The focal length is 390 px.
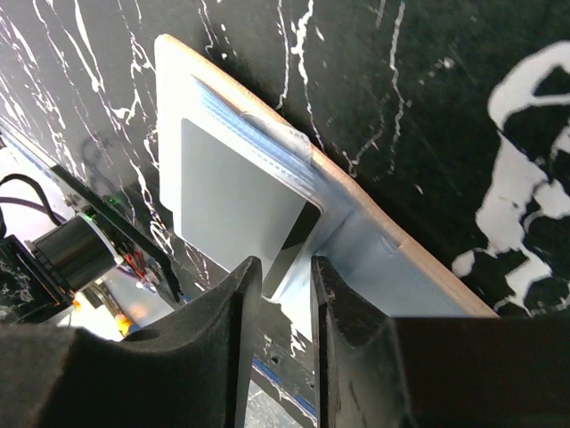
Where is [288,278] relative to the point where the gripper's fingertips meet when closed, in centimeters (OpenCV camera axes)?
(0.2, 0.9, 1.7)

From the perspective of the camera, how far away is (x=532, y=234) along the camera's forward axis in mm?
85

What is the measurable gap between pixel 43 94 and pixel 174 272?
170 mm

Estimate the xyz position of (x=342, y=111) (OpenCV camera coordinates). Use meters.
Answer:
(0.016, -0.028, 0.104)

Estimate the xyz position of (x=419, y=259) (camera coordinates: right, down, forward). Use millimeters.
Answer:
(39, 13, 109)

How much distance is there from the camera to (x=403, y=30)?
80 millimetres

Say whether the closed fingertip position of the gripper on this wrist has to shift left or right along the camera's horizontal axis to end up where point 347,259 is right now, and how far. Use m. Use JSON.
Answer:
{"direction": "right", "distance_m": 0.022}

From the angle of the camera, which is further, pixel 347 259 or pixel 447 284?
pixel 347 259

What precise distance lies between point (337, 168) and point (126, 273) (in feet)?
1.42

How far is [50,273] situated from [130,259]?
0.07 m

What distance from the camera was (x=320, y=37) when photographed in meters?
0.10

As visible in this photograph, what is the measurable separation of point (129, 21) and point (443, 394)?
0.17 m

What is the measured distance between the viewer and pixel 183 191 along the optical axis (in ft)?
0.57

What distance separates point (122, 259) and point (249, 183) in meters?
0.29

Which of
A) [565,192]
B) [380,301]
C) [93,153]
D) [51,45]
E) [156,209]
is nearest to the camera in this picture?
[565,192]

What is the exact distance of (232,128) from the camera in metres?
0.12

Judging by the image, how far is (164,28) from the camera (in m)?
0.14

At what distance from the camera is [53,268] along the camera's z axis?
34.7cm

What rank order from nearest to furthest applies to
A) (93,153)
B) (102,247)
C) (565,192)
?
(565,192)
(93,153)
(102,247)

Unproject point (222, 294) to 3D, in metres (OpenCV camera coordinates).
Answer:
(-0.016, 0.021, 0.101)

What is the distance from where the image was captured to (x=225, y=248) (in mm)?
182

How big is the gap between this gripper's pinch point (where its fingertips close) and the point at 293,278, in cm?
1.8

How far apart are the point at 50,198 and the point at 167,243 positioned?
30.9 cm

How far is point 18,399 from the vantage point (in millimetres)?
32

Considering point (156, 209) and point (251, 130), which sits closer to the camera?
point (251, 130)

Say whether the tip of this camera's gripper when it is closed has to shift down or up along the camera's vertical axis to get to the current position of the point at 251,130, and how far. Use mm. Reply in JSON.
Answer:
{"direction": "up", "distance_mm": 45}

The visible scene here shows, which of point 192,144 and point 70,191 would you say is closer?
point 192,144
